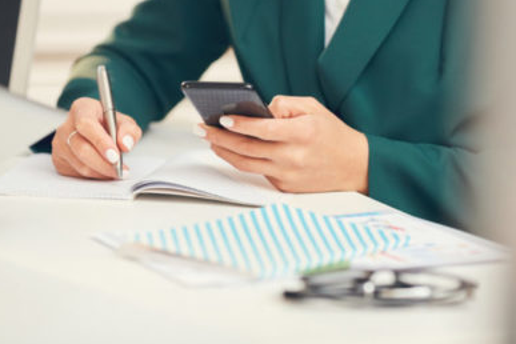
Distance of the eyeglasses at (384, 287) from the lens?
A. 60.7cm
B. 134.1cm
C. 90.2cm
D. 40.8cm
C
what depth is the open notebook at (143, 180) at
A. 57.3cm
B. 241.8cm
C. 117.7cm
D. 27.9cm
C
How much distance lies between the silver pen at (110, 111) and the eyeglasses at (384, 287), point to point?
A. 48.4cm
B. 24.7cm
A
